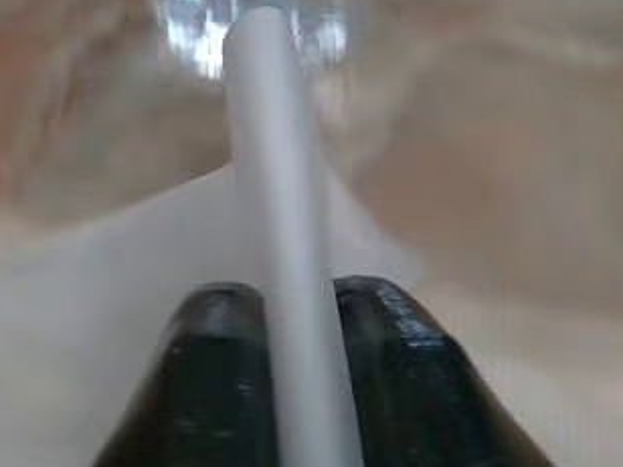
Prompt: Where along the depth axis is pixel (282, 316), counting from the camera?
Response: 82 mm.

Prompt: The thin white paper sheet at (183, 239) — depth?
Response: 144 mm.

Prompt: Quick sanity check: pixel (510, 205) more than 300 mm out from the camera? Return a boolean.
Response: False

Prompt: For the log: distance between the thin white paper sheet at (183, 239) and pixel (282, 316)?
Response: 66 mm.

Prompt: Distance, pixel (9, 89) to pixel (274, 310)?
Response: 127 mm.

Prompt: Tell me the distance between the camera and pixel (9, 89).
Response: 183 mm.

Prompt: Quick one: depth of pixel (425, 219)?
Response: 151 mm.

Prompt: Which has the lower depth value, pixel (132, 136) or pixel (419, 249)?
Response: Pixel (419, 249).

